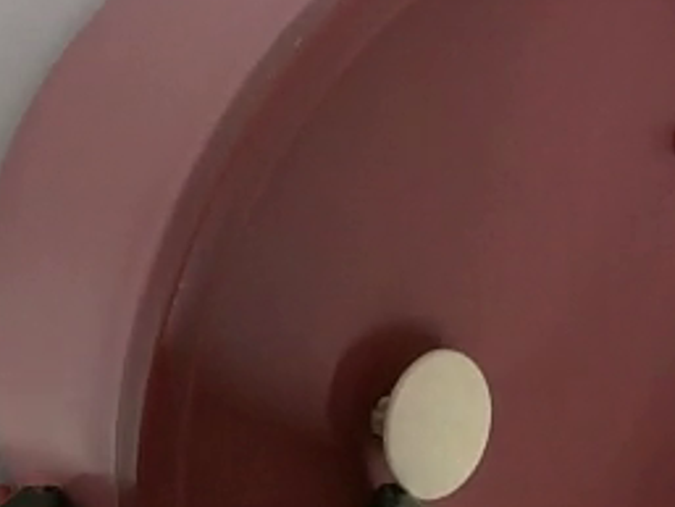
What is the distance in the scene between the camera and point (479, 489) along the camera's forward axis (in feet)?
0.522

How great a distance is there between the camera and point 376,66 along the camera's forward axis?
129 millimetres

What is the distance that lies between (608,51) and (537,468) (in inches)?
2.51

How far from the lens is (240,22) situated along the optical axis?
0.429ft

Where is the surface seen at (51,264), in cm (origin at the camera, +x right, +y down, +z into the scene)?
(-4.0, 0.1, 14.0)

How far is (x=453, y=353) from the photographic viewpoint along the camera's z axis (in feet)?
0.483

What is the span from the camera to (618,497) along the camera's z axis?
0.591 ft

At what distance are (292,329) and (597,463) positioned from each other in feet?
0.233

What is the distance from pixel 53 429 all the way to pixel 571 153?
0.272ft

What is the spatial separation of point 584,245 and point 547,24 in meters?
0.034

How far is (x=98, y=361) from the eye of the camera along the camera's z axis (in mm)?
122

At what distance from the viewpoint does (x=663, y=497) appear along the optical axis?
18.8 cm

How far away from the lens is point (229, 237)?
11.4cm

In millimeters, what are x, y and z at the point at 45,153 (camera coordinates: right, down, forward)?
(-44, -15, 153)

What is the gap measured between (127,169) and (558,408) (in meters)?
0.079

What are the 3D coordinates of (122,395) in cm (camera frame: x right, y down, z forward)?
(-2.5, 1.6, 11.6)

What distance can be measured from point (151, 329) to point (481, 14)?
0.194 feet

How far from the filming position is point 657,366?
0.178 metres
